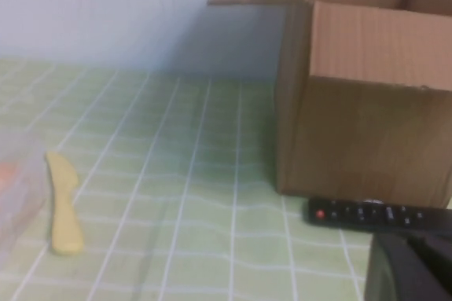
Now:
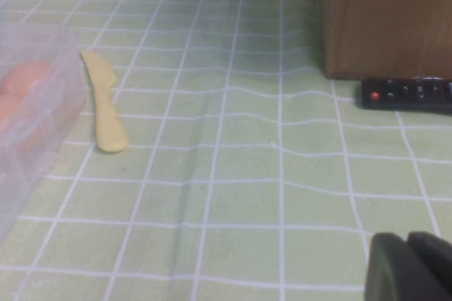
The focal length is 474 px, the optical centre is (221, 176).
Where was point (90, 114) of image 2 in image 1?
[48, 214]
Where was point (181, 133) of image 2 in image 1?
[136, 238]
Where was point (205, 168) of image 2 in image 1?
[157, 275]
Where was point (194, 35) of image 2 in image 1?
[157, 144]
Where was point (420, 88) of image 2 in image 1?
[360, 210]
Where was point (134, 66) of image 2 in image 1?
[97, 169]
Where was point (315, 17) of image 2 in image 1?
[269, 137]
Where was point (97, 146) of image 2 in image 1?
[51, 247]
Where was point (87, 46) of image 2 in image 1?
[53, 147]
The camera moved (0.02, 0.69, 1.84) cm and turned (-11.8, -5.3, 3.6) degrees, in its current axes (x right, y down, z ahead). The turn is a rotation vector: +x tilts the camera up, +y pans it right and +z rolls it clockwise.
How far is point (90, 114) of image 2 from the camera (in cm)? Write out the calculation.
Same point in image 1: (48, 214)
Lens distortion: small
With the camera's turn undone = (48, 214) rotated by (11.8, 5.3, -3.6) degrees = (96, 125)
Parallax in y = 125 − 114 = 11 px
Pixels from centre = 125 − 176 = -51 px
Depth = (focal length × move down − pixels from centre × move ahead) ÷ parallax = (474 × 0.69 − (-51) × 1.84) ÷ 11 = (327.06 − (-93.84)) ÷ 11 = 420.9 ÷ 11 = 38.3 cm
